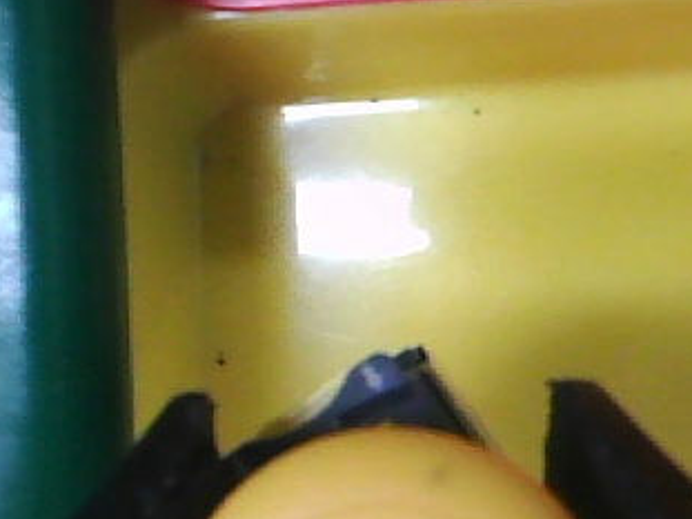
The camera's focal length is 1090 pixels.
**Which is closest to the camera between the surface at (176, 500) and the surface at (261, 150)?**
Between the surface at (176, 500) and the surface at (261, 150), the one more in the foreground is the surface at (176, 500).

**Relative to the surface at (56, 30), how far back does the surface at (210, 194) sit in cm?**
The depth offset of the surface at (210, 194) relative to the surface at (56, 30) is 6.5 centimeters.

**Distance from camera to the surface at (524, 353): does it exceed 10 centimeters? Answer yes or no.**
yes

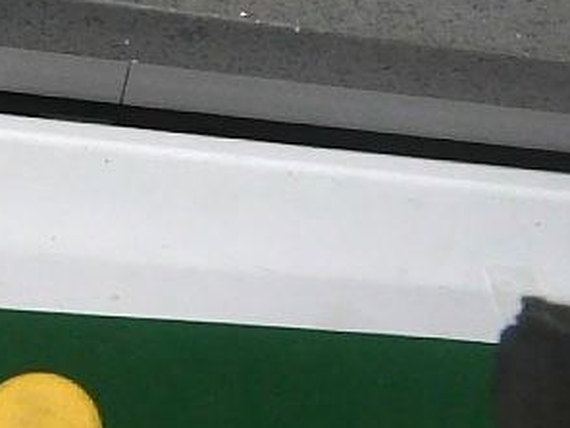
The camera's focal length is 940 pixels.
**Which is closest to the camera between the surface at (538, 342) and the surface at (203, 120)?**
Between the surface at (538, 342) and the surface at (203, 120), the one more in the foreground is the surface at (538, 342).

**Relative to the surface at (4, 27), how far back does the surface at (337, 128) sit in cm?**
The depth offset of the surface at (337, 128) relative to the surface at (4, 27) is 11.2 centimeters.

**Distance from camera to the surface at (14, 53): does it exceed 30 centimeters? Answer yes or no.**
yes

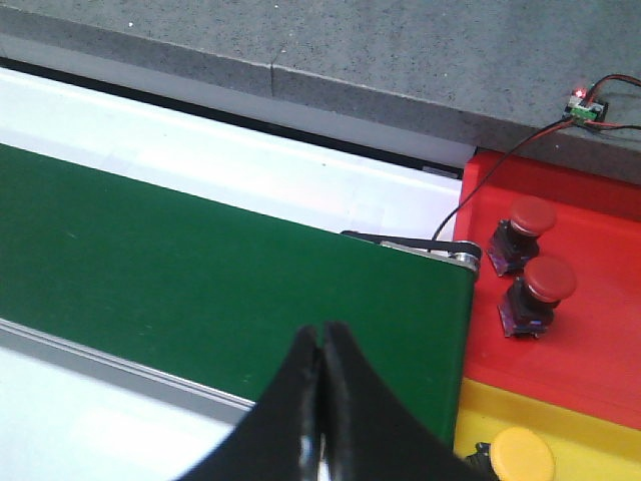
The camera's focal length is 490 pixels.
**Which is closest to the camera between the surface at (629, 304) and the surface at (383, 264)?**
Between the surface at (629, 304) and the surface at (383, 264), the one more in the foreground is the surface at (383, 264).

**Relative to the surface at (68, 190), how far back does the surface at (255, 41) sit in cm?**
The depth offset of the surface at (255, 41) relative to the surface at (68, 190) is 9.9 centimeters.

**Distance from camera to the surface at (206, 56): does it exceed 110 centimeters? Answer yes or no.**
no

